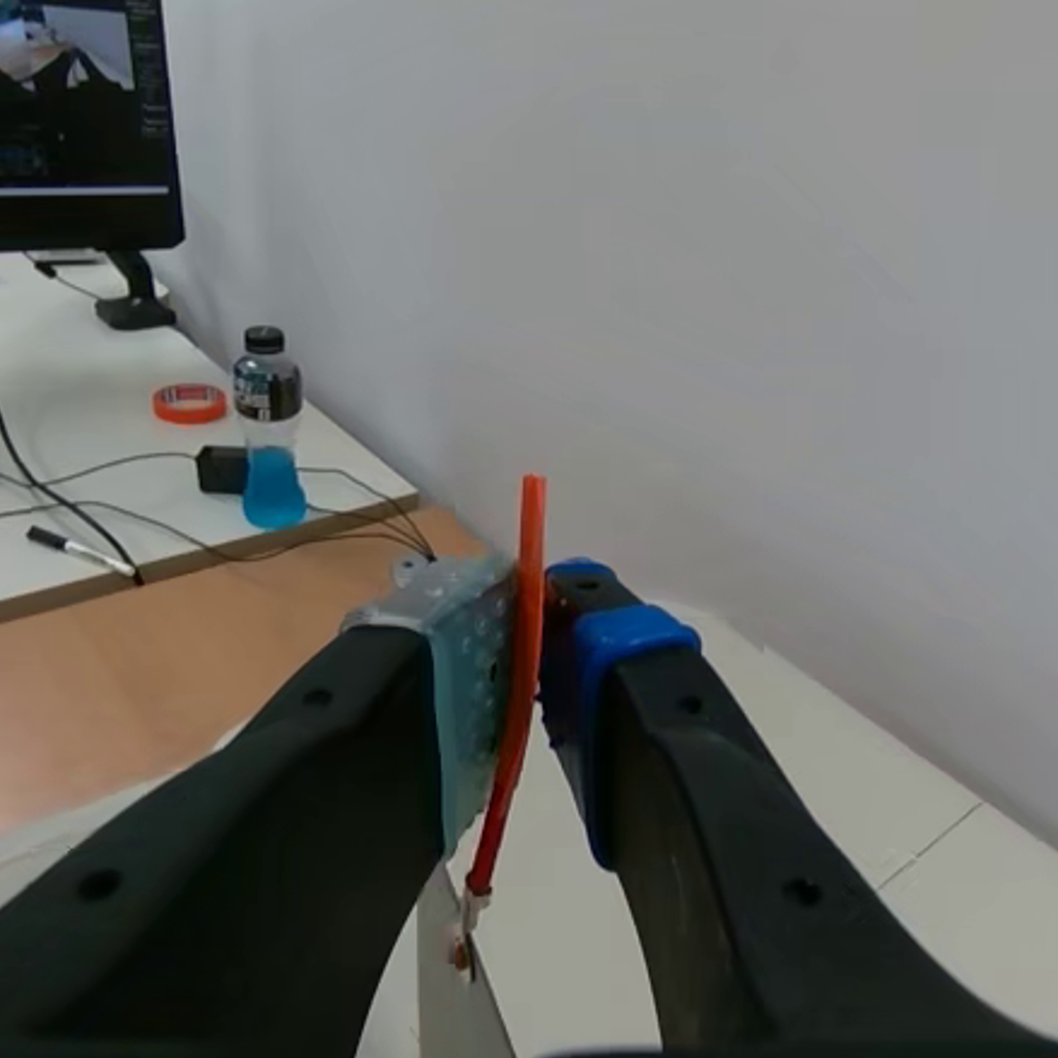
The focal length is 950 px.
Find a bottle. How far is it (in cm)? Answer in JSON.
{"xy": [268, 391], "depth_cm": 98.0}
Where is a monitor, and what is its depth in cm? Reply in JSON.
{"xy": [8, 126], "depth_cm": 112.7}
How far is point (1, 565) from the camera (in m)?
0.938
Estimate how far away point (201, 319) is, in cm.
156.6
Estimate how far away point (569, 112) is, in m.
0.825
